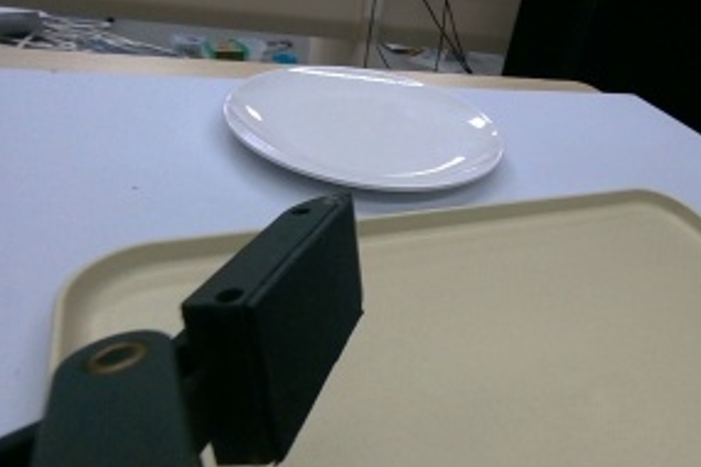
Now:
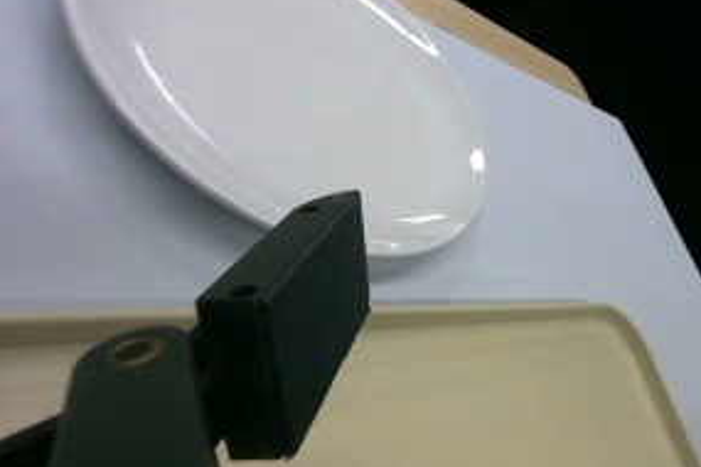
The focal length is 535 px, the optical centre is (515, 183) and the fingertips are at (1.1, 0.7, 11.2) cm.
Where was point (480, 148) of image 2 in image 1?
[495, 127]
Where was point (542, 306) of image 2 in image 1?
[572, 194]
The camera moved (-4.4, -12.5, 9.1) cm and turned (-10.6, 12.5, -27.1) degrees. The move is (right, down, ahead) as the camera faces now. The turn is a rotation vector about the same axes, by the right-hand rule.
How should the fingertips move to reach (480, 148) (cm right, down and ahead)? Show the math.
Same point in image 1: (495, 127)
Lens distortion: small
Without the rotation = (495, 127) rotated by (10.6, -12.5, 27.1) degrees = (431, -7)
Parallax in y = -7 − 148 = -155 px
Pixels from centre = -7 − 183 = -190 px
Depth = (focal length × move down − pixels from centre × move ahead) ÷ parallax = (535 × (-12.5) − (-190) × 9.1) ÷ (-155) = (-6687.5 − (-1729)) ÷ (-155) = -4958.5 ÷ (-155) = 32.0 cm
Right of the camera = (x − centre x) × depth ÷ focal length = (480 − 515) × 32.0 ÷ 535 = -2.1 cm
Down from the camera = (y − centre y) × depth ÷ focal length = (148 − 183) × 32.0 ÷ 535 = -2.1 cm
From the fingertips = (right, down, depth) − fingertips = (-2.1, -2.1, 32.0) − (1.1, 0.7, 11.2) = (-3.2, -2.8, 20.8) cm
If I closed now, would that point be between the fingertips? no
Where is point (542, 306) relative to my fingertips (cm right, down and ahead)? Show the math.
Same point in image 1: (572, 194)
Lens distortion: small
Without the rotation = (572, 194) rotated by (10.6, -12.5, 27.1) degrees = (471, 95)
Parallax in y = 95 − 306 = -211 px
Pixels from centre = 95 − 183 = -88 px
Depth = (focal length × move down − pixels from centre × move ahead) ÷ parallax = (535 × (-12.5) − (-88) × 9.1) ÷ (-211) = (-6687.5 − (-800.8)) ÷ (-211) = -5886.7 ÷ (-211) = 27.9 cm
Right of the camera = (x − centre x) × depth ÷ focal length = (542 − 515) × 27.9 ÷ 535 = 1.4 cm
Down from the camera = (y − centre y) × depth ÷ focal length = (306 − 183) × 27.9 ÷ 535 = 6.4 cm
From the fingertips = (right, down, depth) − fingertips = (1.4, 6.4, 27.9) − (1.1, 0.7, 11.2) = (0.3, 5.7, 16.7) cm
If I closed now, would that point be between the fingertips? no
